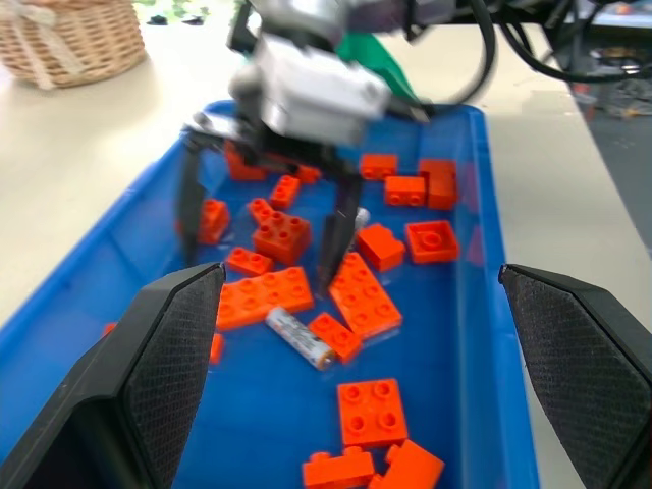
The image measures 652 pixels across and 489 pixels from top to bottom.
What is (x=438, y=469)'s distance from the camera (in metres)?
0.169

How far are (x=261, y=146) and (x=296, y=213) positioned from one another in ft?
0.375

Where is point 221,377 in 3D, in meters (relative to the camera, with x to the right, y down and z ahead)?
(-0.057, 0.073, 0.224)

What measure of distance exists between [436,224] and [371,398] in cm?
13.1

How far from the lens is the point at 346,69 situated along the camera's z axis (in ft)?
0.528

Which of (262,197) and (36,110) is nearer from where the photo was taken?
(262,197)

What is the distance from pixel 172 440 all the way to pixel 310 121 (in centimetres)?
13.1

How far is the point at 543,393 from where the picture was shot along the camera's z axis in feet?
0.270

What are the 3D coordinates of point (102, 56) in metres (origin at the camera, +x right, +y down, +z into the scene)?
(-0.307, -0.264, 0.554)

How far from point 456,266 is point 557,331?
7.29 inches

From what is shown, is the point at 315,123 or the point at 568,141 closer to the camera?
the point at 315,123

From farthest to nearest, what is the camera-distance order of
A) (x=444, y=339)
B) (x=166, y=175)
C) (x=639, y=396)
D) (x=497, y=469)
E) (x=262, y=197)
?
(x=262, y=197)
(x=166, y=175)
(x=444, y=339)
(x=497, y=469)
(x=639, y=396)

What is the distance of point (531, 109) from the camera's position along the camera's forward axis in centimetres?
43.6

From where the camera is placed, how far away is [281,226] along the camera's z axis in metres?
0.284

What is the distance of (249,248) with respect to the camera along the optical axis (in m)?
0.297

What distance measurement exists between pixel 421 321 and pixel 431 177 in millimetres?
127

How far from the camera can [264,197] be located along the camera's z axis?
1.109 ft

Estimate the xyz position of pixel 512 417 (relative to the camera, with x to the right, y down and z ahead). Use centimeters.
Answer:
(6.6, 6.0, 13.9)

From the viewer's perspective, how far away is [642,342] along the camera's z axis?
0.062 meters

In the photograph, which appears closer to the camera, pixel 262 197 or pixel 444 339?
pixel 444 339

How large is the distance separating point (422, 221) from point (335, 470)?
7.14 inches

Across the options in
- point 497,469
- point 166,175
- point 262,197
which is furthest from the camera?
point 262,197

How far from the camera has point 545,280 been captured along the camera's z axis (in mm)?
84
